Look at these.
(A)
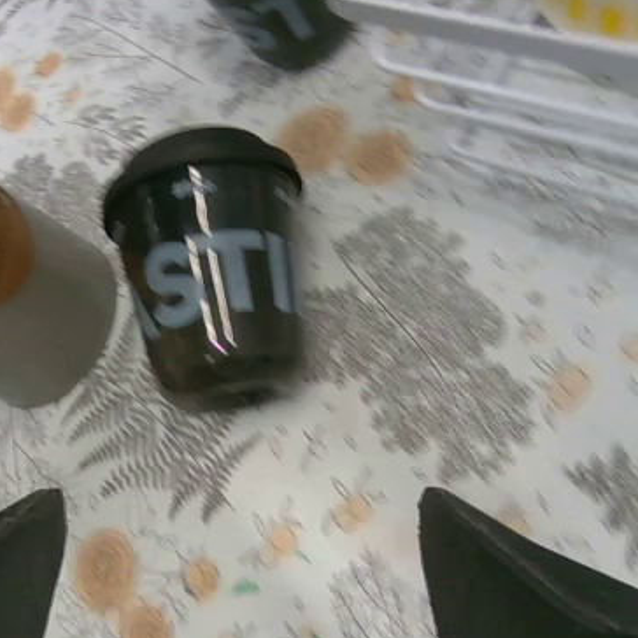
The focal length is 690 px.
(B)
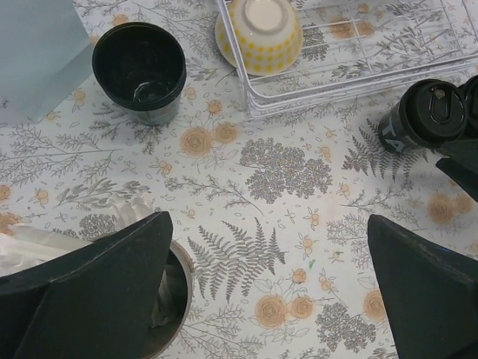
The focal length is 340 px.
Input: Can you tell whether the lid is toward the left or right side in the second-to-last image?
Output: left
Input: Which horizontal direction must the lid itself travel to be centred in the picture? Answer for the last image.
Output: left
